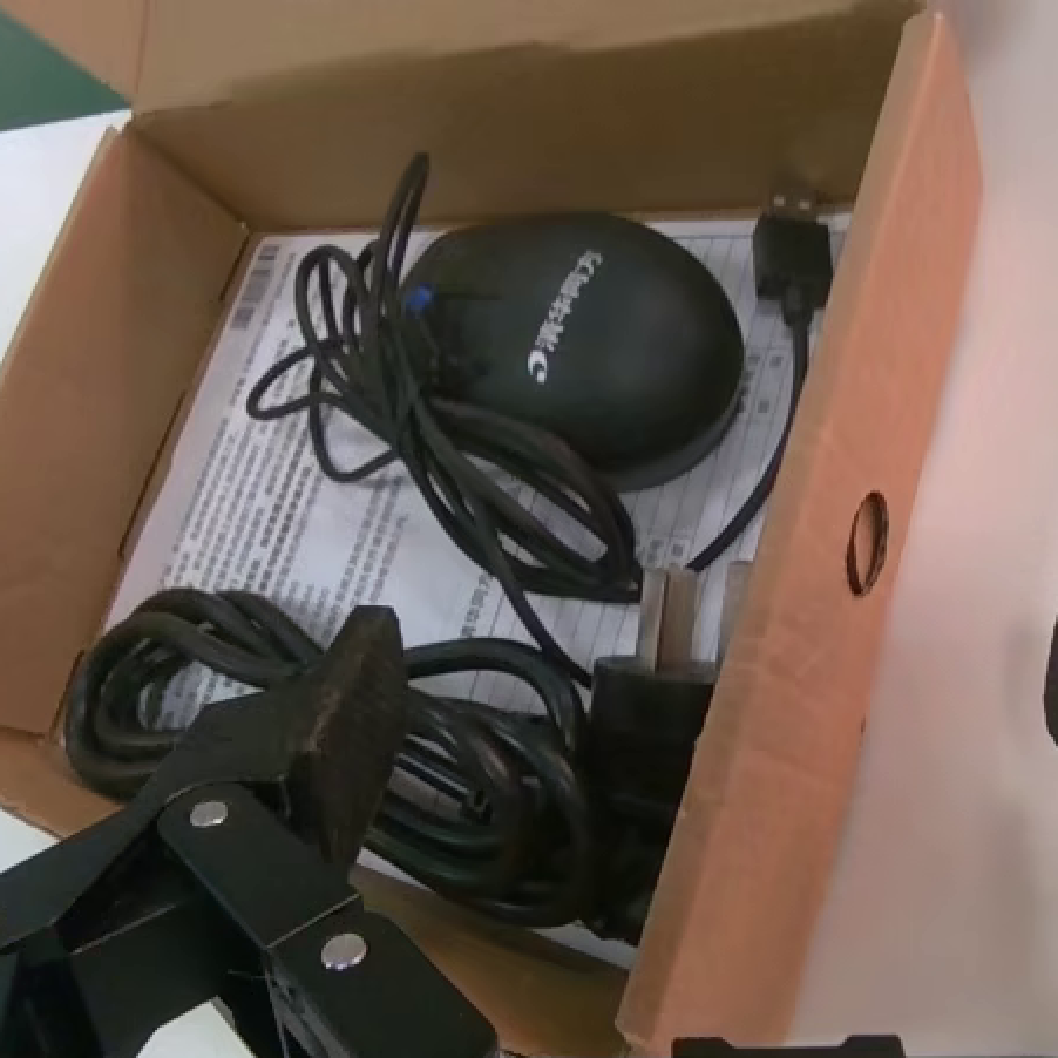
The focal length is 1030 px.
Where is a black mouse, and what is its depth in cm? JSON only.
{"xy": [585, 327], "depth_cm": 19.5}
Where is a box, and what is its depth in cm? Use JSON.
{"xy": [625, 106], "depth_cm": 20.7}
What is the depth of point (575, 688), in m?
0.182
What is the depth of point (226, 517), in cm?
27.6
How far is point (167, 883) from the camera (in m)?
0.098
